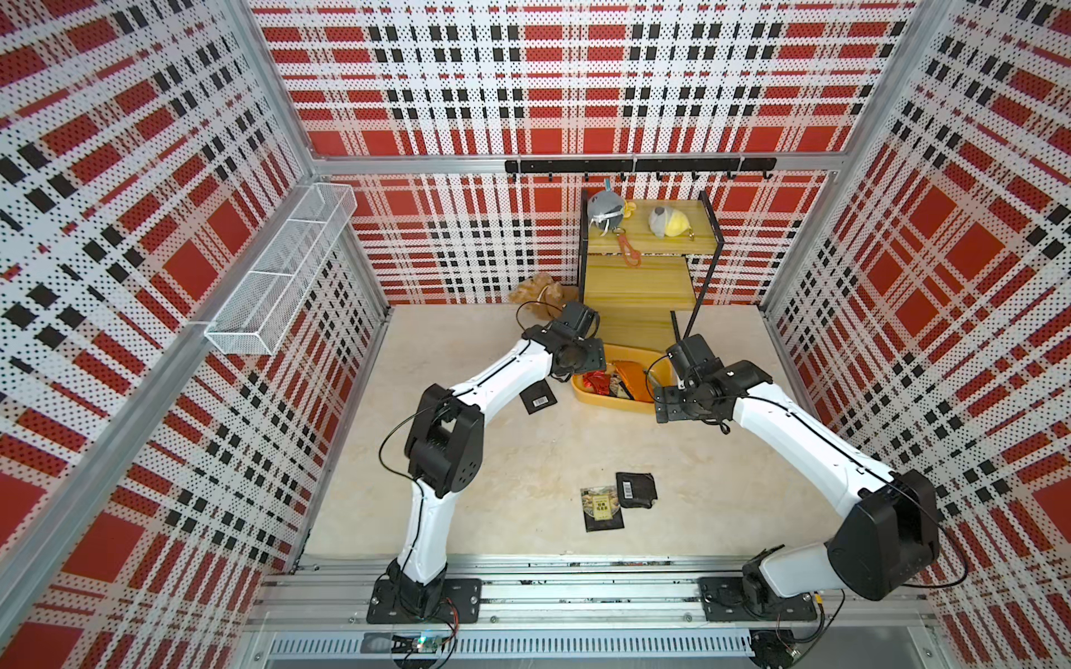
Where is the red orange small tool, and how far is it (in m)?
(632, 257), 0.862 m
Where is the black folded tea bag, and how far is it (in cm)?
(635, 489), 88.5 cm
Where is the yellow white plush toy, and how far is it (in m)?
(664, 222), 0.866 m
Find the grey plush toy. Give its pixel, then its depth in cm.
(605, 207), 87.0 cm
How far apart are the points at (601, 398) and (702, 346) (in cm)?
35.8
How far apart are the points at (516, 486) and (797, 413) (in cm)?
59.1
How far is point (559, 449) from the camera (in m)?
0.948
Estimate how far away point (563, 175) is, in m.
0.967
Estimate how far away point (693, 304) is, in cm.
99.8
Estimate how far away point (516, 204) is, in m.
1.028
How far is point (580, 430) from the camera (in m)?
0.980
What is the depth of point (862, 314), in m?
0.905
